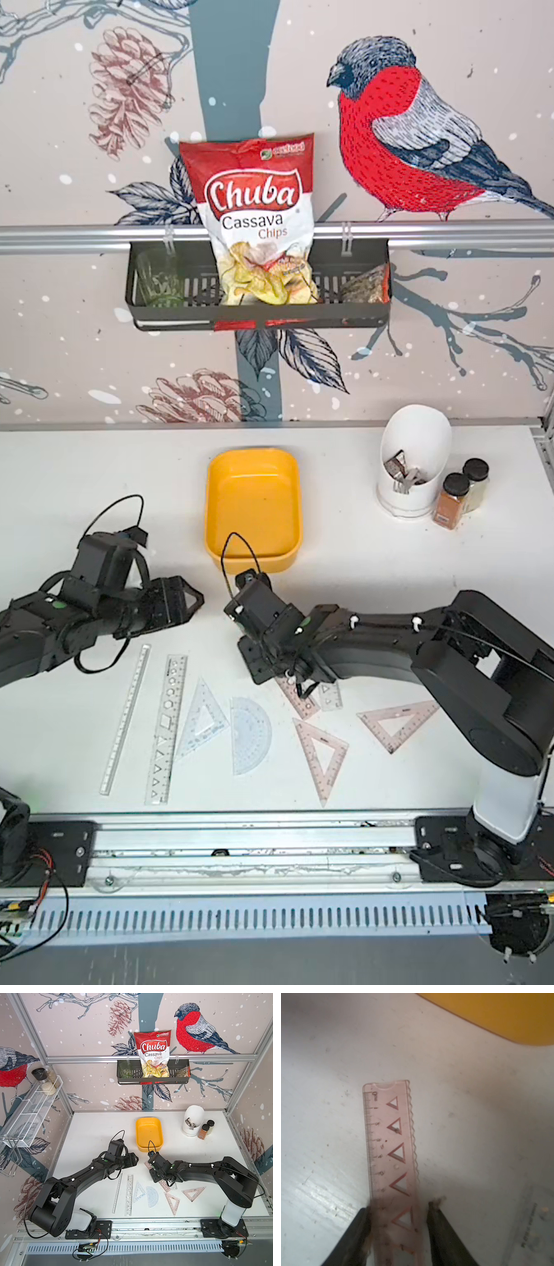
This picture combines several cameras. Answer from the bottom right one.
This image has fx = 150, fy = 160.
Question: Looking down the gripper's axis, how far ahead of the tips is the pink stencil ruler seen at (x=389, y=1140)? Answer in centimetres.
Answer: 1.8

